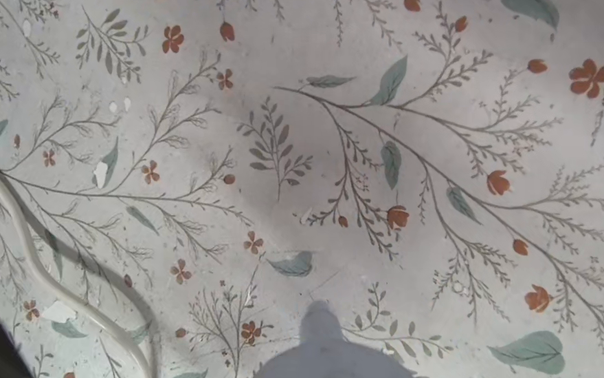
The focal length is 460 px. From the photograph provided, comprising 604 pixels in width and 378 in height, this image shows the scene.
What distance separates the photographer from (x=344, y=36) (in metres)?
0.255

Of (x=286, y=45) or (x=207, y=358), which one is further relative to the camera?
(x=207, y=358)

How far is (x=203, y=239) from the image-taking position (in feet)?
0.962

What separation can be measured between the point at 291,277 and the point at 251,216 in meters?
0.041

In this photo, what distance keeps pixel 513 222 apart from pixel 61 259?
30.0cm

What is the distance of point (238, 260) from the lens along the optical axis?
28.4cm

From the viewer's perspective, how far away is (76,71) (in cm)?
33.0

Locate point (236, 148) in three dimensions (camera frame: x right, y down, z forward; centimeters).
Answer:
(-3.9, -2.3, 28.3)

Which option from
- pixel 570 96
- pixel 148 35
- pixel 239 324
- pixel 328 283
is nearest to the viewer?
pixel 570 96

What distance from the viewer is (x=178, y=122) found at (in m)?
0.298

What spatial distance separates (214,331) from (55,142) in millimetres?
171

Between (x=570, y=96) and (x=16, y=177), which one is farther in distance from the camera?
(x=16, y=177)

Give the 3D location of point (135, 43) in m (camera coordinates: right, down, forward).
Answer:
(-0.107, -0.089, 0.310)

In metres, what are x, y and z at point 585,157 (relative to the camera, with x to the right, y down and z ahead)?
(0.135, -0.014, 0.209)

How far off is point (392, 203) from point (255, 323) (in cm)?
10.8

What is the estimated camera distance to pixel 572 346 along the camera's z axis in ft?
0.699

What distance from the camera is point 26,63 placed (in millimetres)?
348

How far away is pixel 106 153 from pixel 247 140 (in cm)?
10.7

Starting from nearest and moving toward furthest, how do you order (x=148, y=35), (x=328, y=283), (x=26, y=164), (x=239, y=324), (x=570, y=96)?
1. (x=570, y=96)
2. (x=328, y=283)
3. (x=239, y=324)
4. (x=148, y=35)
5. (x=26, y=164)

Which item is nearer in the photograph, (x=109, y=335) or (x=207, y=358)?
(x=207, y=358)

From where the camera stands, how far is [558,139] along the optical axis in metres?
0.214

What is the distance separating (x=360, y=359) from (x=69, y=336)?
30.6cm

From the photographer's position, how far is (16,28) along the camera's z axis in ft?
1.152
